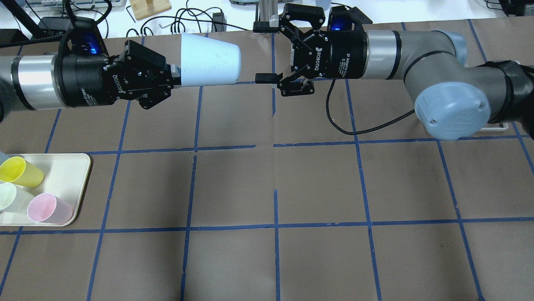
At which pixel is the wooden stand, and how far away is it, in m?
(141, 9), 1.260 m
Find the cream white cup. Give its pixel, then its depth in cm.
(13, 198), 77.9 cm
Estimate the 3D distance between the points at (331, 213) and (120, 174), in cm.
62.9
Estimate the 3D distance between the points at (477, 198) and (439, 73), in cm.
57.9
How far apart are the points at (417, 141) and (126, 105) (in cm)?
93.2
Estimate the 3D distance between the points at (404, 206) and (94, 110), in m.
1.015
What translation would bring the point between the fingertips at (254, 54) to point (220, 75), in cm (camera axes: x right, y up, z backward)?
-4.8, -4.5, 4.2
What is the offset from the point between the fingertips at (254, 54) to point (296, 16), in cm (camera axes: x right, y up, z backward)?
6.3, 3.4, 5.9
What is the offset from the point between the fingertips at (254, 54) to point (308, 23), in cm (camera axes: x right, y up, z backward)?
7.9, 2.6, 5.3
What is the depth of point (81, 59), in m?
0.402
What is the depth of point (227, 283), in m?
0.736
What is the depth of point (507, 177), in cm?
80.5
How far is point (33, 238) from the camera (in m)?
0.805
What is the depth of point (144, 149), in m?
0.902
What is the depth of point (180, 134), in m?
0.914
